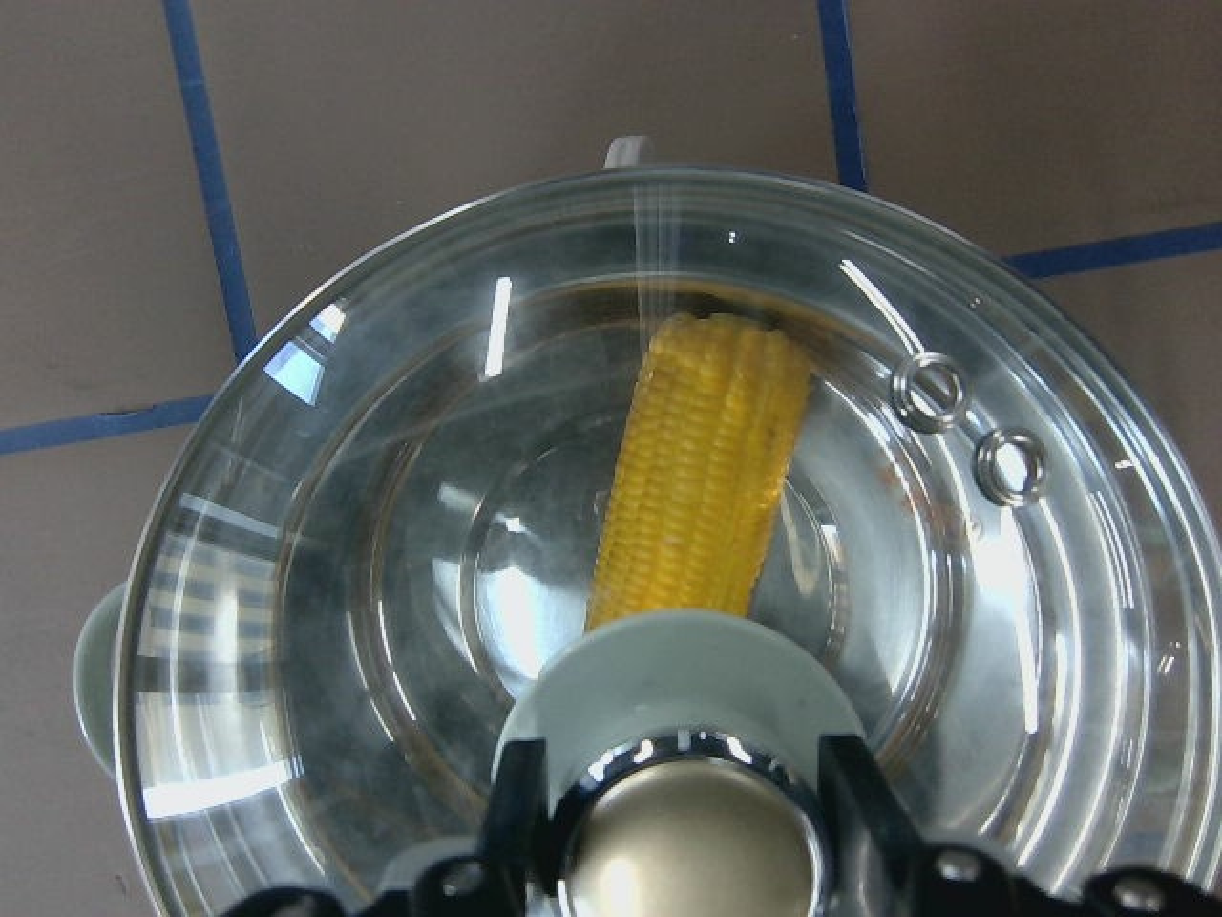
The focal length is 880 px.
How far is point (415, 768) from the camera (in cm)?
28.1
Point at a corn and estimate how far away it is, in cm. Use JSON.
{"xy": [722, 383], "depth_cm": 24.7}
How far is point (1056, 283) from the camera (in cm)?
32.9
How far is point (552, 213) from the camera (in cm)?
20.7
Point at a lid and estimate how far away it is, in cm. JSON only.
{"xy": [367, 554], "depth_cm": 26.2}
